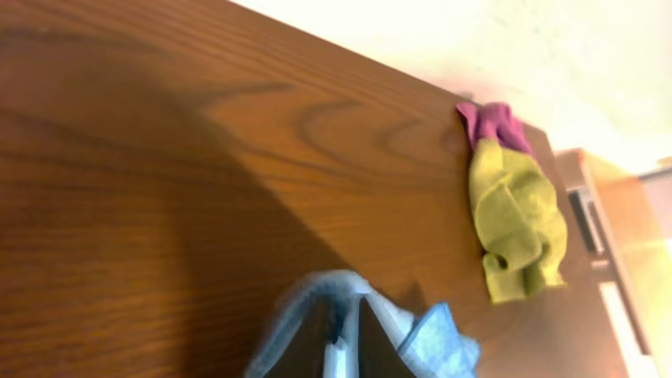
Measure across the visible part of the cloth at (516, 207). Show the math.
True size ≈ 21.1 cm
Edges: (504, 148), (534, 292)
Size in the image = √((534 - 504)² + (292 - 148)²) = 147 px
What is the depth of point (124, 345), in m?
0.165
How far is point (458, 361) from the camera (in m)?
0.298
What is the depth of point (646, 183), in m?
2.104
